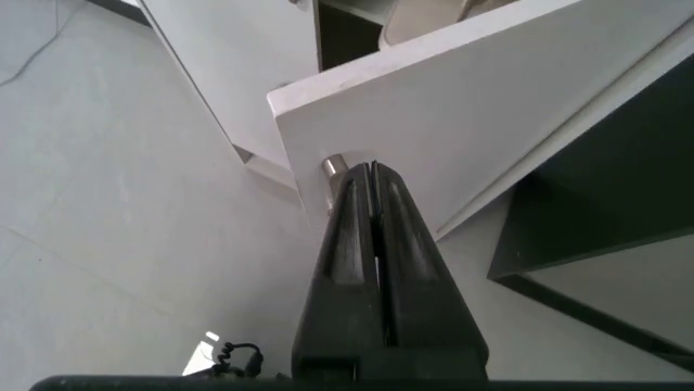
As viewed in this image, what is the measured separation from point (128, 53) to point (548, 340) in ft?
4.823

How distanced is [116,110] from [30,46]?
422 millimetres

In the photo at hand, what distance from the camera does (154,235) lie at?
3.078ft

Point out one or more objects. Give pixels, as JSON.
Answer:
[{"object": "handle", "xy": [330, 166]}, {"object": "door", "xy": [488, 109]}]

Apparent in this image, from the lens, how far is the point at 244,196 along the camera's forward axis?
38.25 inches

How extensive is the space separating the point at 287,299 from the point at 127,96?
0.797m

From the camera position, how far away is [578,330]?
866mm

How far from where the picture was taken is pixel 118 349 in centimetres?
86.2

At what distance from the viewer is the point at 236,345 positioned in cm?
85.4

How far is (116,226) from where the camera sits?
0.947 m

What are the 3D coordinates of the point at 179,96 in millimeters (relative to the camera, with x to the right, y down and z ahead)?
(-504, -294, 1079)

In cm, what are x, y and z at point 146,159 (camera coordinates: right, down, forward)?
(-56.6, -9.5, 101.1)

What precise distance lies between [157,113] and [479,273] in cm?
103.0

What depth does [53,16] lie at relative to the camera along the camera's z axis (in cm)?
118.7

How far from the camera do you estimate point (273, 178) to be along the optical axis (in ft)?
3.199
